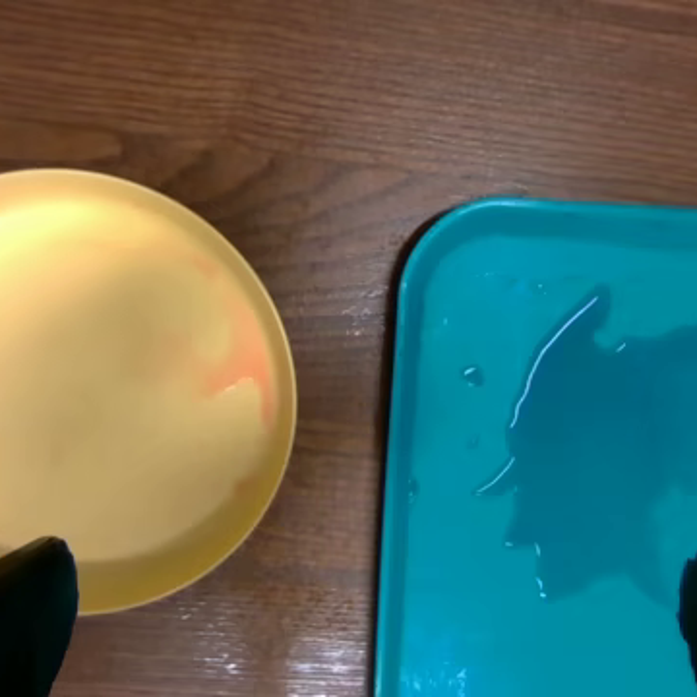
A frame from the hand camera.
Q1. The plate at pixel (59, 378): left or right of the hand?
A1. Left

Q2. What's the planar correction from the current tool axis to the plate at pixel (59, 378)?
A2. 5.6in left, 2.4in down

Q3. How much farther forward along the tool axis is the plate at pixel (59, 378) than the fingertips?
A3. Roughly 6.7in

